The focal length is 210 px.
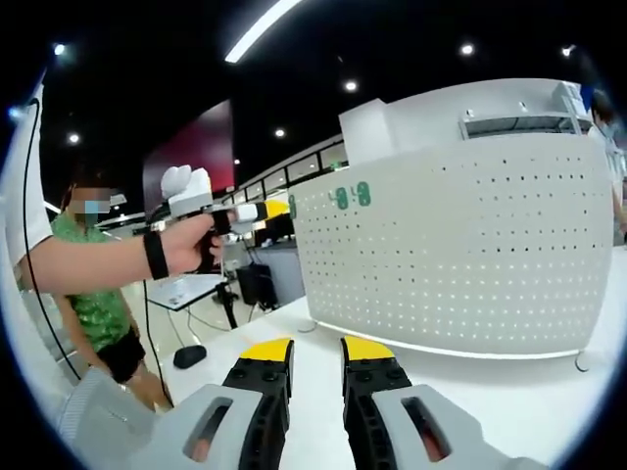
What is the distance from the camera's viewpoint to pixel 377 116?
2.327 meters

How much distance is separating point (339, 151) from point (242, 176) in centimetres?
306.0

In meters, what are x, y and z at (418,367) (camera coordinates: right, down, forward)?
(0.185, 0.227, 0.292)

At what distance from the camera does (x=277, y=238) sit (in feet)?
9.888

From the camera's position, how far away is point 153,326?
2094mm

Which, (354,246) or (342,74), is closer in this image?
(354,246)

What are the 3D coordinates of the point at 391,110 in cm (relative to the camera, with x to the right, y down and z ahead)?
(108.0, -192.0, 241.8)

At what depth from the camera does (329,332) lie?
0.490 meters

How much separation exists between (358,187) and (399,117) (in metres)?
2.813

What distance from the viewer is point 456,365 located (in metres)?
0.258

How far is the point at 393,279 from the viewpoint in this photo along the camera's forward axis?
1.196 ft

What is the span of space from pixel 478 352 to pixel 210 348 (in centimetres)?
62.5

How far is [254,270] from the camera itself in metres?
2.589

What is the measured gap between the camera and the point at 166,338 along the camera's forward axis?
181.0 centimetres

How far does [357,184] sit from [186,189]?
29.2cm

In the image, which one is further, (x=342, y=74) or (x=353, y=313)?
(x=342, y=74)

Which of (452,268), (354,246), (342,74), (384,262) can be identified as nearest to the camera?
(452,268)
